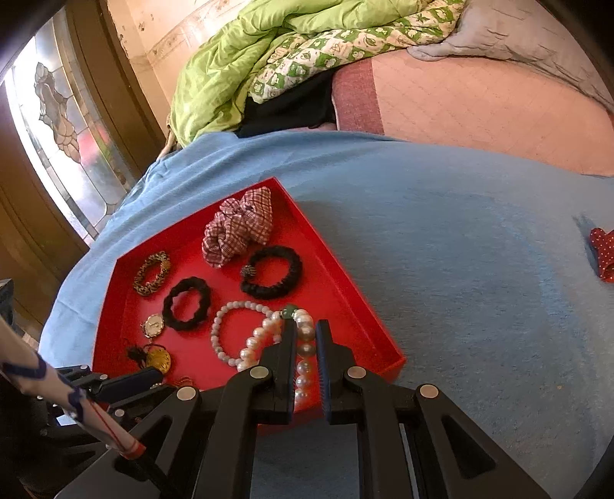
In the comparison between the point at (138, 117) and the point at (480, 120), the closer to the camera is the point at (480, 120).
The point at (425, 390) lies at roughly 7 cm from the camera.
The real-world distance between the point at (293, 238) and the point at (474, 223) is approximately 18 cm.
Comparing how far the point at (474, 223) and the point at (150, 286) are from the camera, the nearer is the point at (474, 223).
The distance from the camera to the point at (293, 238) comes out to 23 cm.
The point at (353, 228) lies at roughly 22 cm from the camera.
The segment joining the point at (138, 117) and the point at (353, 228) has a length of 111 cm.
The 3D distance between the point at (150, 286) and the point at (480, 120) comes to 56 cm.
